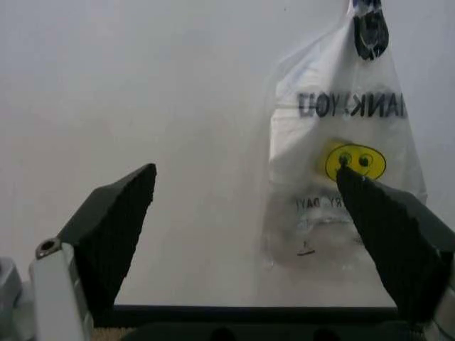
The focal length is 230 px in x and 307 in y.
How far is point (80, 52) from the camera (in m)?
0.38
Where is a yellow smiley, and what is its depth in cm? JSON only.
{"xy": [362, 159], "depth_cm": 43.1}
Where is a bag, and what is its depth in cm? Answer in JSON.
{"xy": [338, 110], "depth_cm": 41.5}
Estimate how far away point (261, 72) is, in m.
0.41
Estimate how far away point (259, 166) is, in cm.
46.3
